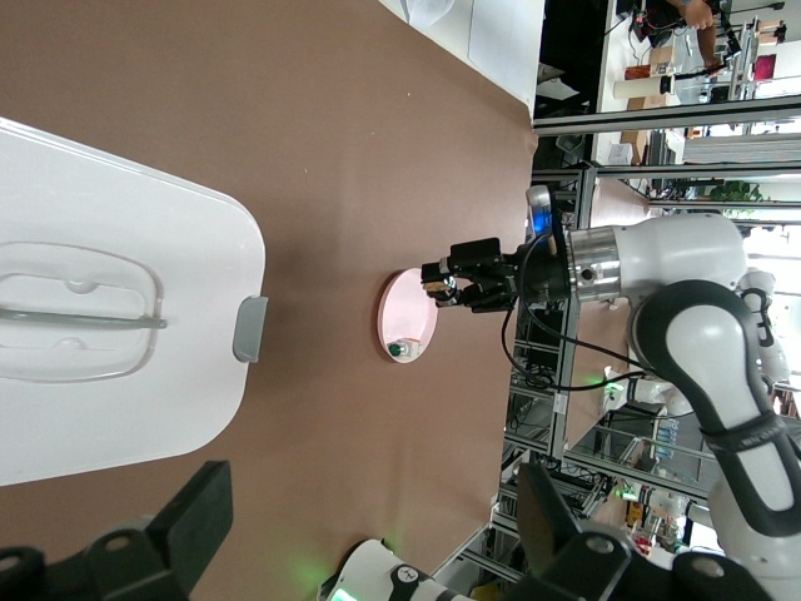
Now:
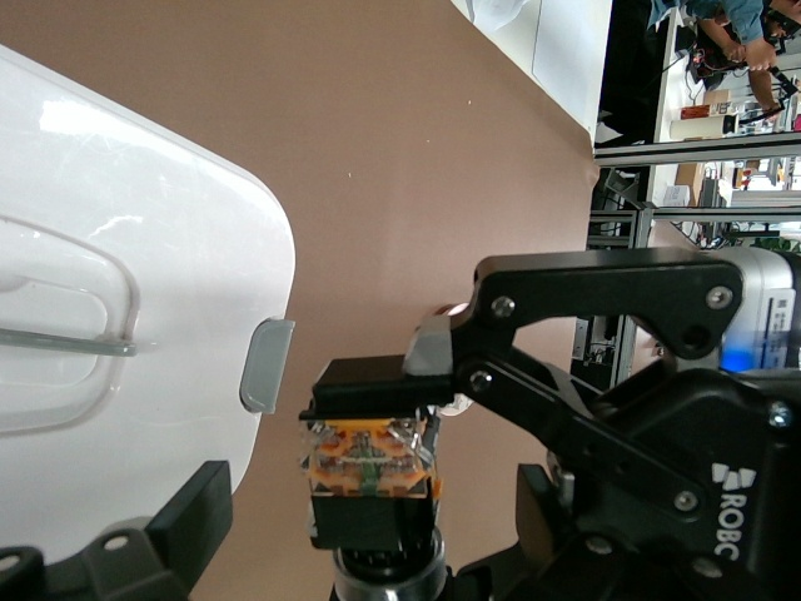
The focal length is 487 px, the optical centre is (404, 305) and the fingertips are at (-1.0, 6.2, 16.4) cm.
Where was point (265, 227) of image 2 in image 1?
[242, 233]
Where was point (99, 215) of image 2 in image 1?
[134, 239]
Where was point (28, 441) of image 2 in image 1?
[105, 383]
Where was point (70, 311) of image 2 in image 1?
[123, 301]
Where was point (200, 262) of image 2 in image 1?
[201, 262]
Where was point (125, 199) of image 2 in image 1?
[149, 226]
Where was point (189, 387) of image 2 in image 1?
[199, 346]
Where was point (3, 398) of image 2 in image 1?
[89, 358]
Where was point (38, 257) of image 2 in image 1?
[101, 269]
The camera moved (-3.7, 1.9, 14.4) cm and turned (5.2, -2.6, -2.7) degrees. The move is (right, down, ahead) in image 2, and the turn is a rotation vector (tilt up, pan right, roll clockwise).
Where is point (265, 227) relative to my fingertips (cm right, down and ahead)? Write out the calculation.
Match in image 1: (242, 233)
Lens distortion: small
Corrected for the turn = (242, 233) rotated by (-5.2, 2.6, 2.7) degrees = (270, 272)
Disparity in y = 272 - 227 = 45 px
Pixels from centre = 272 - 305 = -33 px
Depth = (focal length * move down - pixels from centre * move ahead) / disparity = (487 * 1.9 - (-33) * 14.4) / 45 = (925.3 - (-475.2)) / 45 = 1400.5 / 45 = 31.1 cm
Right of the camera = (x - centre x) * depth / focal length = (265 - 404) * 31.1 / 487 = -8.9 cm
Down from the camera = (y - centre y) * depth / focal length = (227 - 305) * 31.1 / 487 = -5.0 cm
From the fingertips = (right, down, depth) - fingertips = (-8.9, -5.0, 31.1) - (-1.0, 6.2, 16.4) = (-7.9, -11.2, 14.7) cm
Between the fingers? no
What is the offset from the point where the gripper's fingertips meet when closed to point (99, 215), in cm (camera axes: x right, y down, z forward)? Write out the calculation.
Match in image 1: (134, 239)
Lens distortion: small
Corrected for the turn = (134, 239) rotated by (-5.2, 2.6, 2.7) degrees = (167, 273)
Disparity in x = 167 - 99 = 68 px
Pixels from centre = 167 - 404 = -237 px
Depth = (focal length * move right - pixels from centre * move ahead) / disparity = (487 * (-3.7) - (-237) * 14.4) / 68 = (-1801.9 - (-3412.8)) / 68 = 1610.9 / 68 = 23.7 cm
Right of the camera ~ -15.0 cm
Down from the camera ~ -4.4 cm
From the fingertips = (right, down, depth) - fingertips = (-15.0, -4.4, 23.7) - (-1.0, 6.2, 16.4) = (-14.0, -10.6, 7.3) cm
Between the fingers? no
